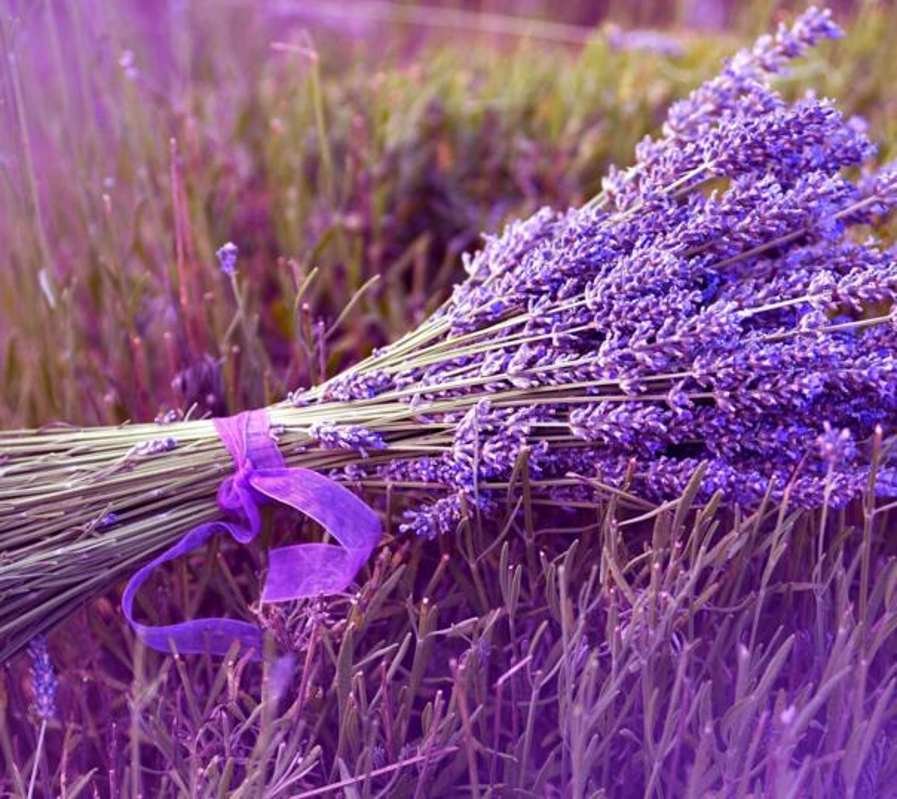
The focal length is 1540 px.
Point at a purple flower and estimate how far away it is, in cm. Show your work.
Pixel: (43, 679)
Opposite edges: (37, 636), (48, 719)
Span in the image = √((48 − 37)² + (719 − 636)²) = 84 px
Physical span ≈ 3.6 cm
Depth = focal length × physical span / span in the image = 1540 × 3.6 / 84 = 66.0 cm
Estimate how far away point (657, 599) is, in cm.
61.9
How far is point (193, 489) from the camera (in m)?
0.69
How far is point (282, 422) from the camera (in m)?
0.69
